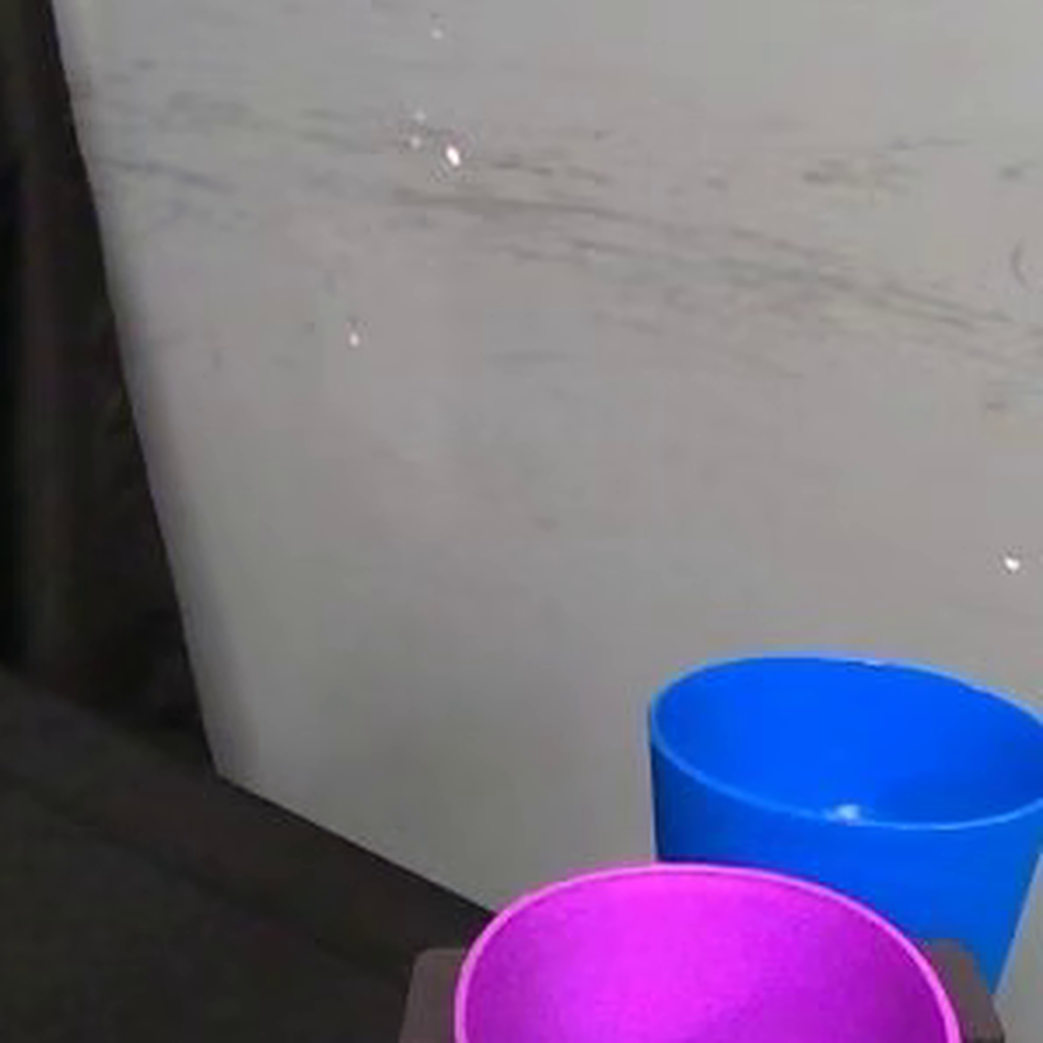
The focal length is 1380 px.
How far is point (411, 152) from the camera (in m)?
0.725
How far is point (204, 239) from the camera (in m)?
0.858
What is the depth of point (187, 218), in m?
0.864
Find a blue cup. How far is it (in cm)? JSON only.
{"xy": [887, 782], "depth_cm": 24.6}
